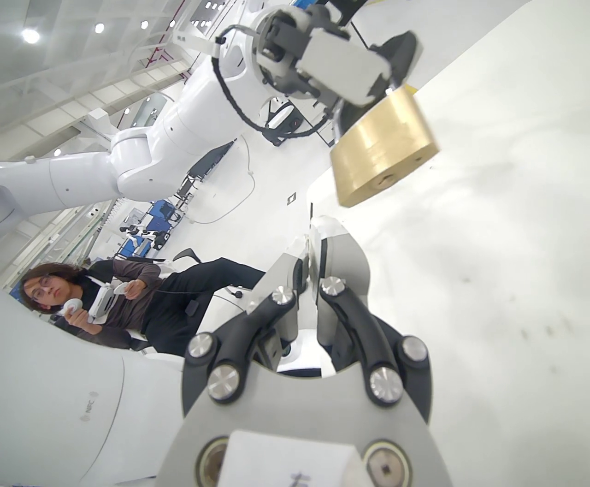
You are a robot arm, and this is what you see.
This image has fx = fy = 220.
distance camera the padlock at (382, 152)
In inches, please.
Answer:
4 inches
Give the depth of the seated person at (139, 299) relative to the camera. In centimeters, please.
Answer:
120 centimeters
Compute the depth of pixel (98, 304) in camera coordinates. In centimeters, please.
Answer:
102 centimeters
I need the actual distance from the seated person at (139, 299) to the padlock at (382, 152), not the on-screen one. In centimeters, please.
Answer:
150 centimeters
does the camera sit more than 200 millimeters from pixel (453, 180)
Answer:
yes
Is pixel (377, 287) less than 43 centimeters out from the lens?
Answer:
yes
